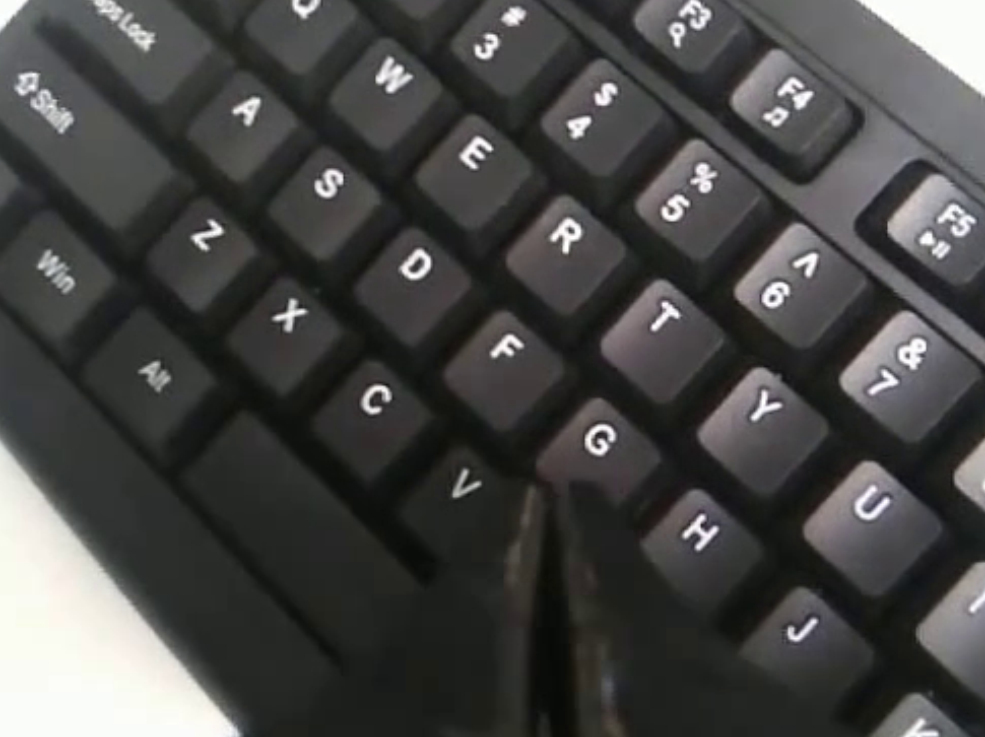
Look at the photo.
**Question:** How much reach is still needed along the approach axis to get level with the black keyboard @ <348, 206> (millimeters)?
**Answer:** 52

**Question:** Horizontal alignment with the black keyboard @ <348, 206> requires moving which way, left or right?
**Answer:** left

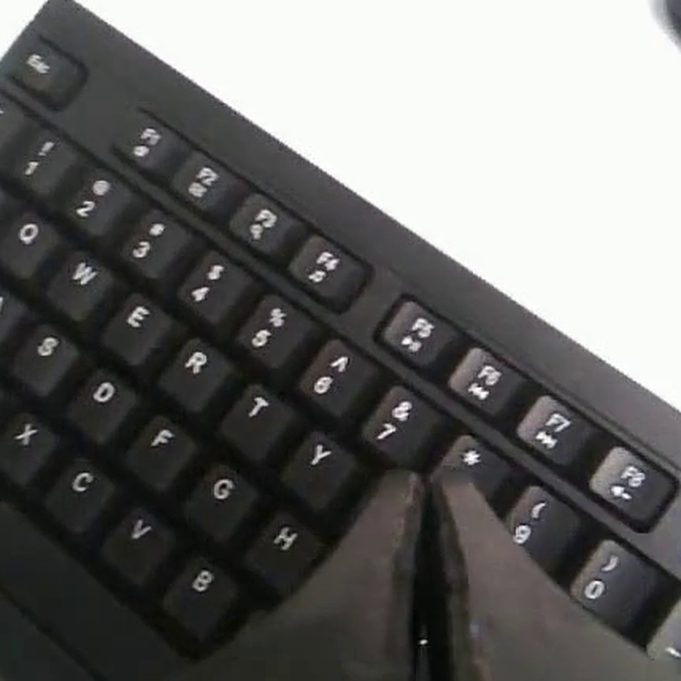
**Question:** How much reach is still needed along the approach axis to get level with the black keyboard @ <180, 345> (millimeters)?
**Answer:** 78

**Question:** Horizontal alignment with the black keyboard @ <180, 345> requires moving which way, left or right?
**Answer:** left

